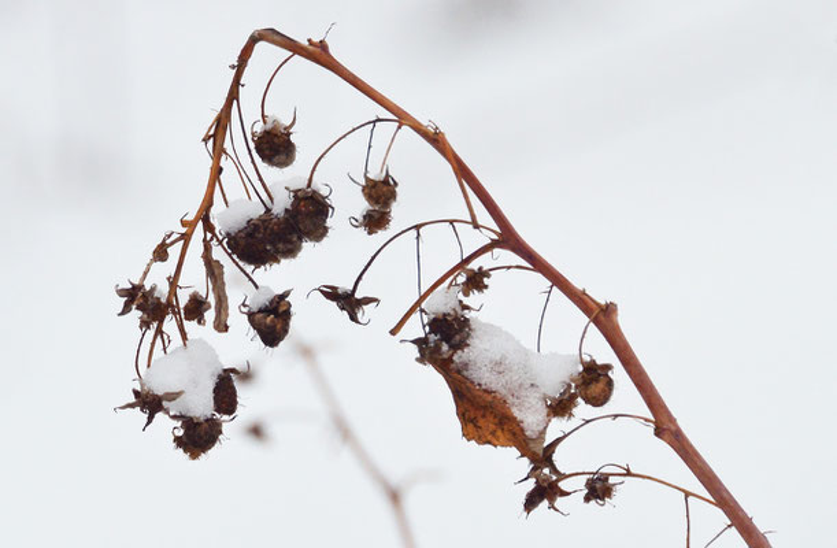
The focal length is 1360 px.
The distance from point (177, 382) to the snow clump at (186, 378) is 0.3 cm.
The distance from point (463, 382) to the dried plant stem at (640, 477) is 5.6 cm.
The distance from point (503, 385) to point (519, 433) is 1.4 cm.
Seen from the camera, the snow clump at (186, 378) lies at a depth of 37.3 cm.
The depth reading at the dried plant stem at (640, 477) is 37.3 cm.
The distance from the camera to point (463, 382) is 38.7 cm.
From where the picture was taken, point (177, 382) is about 37.2 cm away.
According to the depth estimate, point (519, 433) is 38.2 cm from the camera.
